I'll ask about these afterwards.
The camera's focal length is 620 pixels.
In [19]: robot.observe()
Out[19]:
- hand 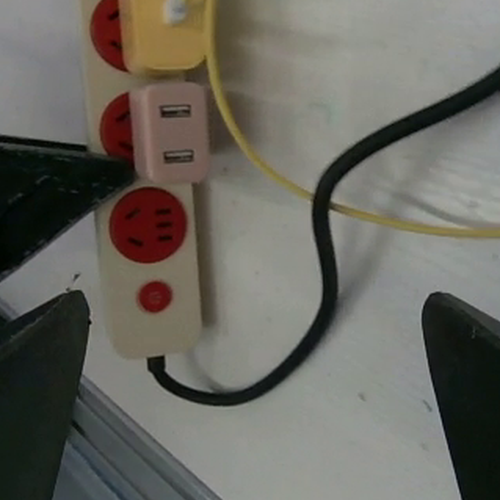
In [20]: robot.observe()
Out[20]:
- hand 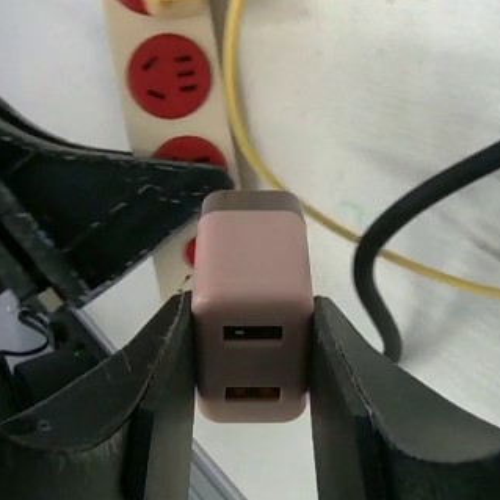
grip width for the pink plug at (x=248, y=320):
1.0 in
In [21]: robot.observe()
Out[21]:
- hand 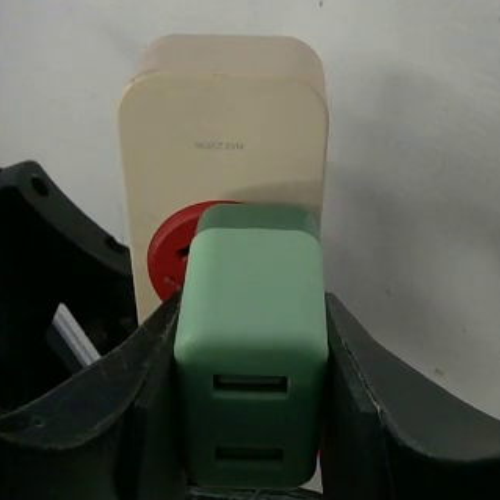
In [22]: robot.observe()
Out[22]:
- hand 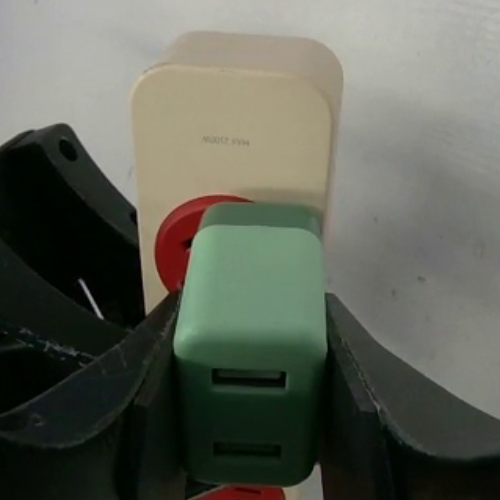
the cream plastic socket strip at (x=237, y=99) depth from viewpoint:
5.0 in
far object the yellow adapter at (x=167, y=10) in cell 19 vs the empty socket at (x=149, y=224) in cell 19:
The empty socket
